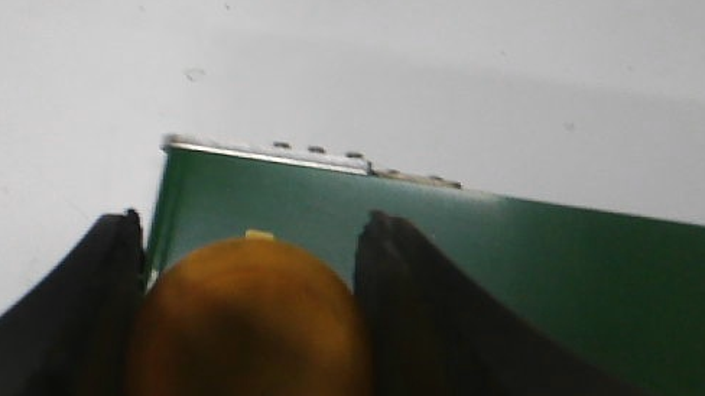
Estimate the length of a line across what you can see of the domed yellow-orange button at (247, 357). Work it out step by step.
True size ≈ 3.8 cm
Edge pixels: (127, 357), (370, 357)
Size in the image = 370 - 127 = 243 px
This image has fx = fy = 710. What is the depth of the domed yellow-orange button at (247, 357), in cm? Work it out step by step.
Depth = focal length × true size / size in the image = 710 × 3.8 / 243 = 11.1 cm
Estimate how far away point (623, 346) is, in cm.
24.1
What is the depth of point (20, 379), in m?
0.070
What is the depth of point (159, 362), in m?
0.108
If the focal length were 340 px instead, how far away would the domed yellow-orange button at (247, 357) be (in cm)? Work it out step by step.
Depth = focal length × true size / size in the image = 340 × 3.8 / 243 = 5.3 cm
